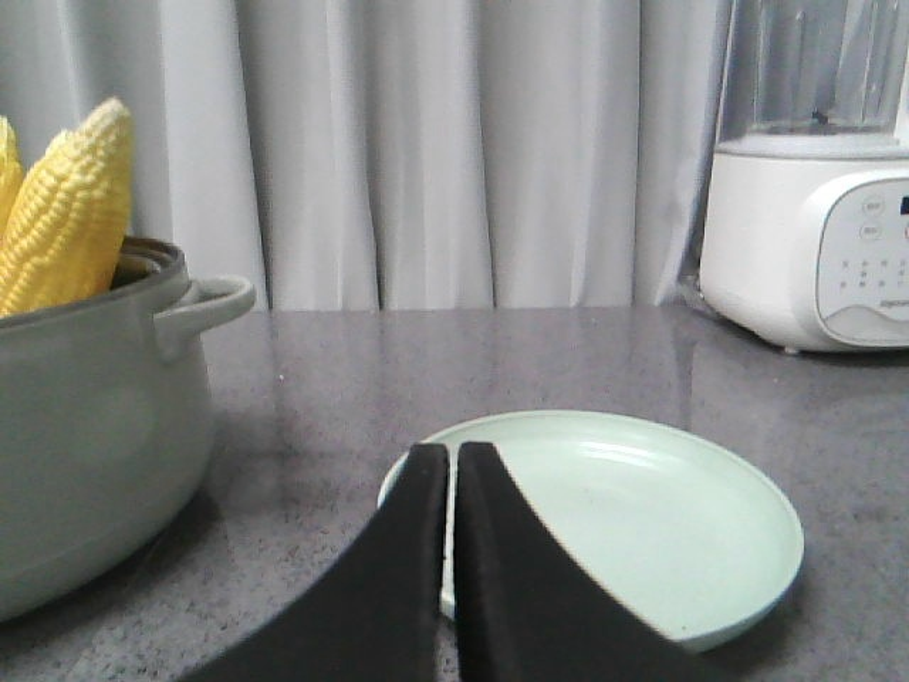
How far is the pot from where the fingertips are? Around 23.1 centimetres
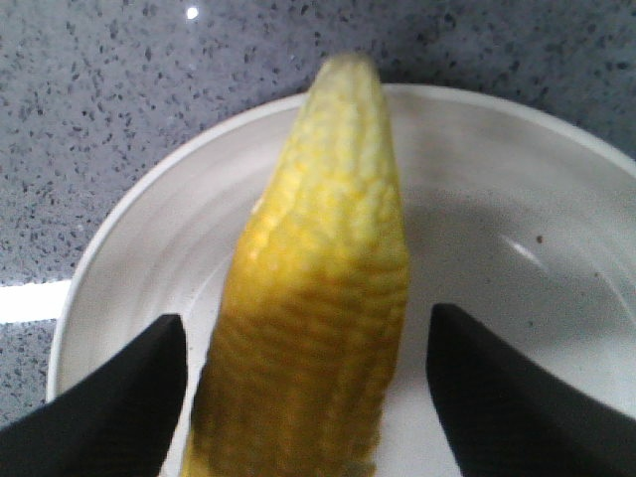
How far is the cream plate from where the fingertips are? Around 6.5 centimetres
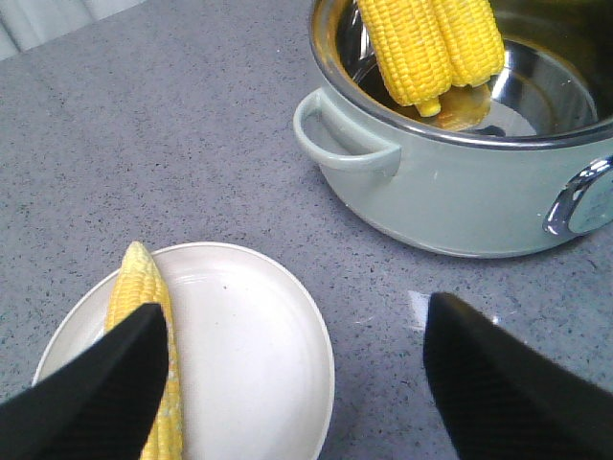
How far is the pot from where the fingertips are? Around 19.1 centimetres
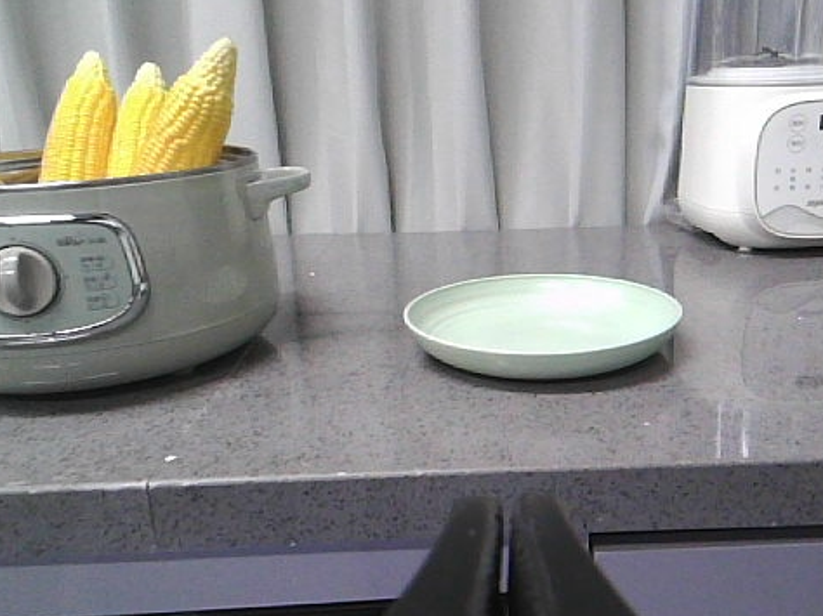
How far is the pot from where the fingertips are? Around 44.7 centimetres
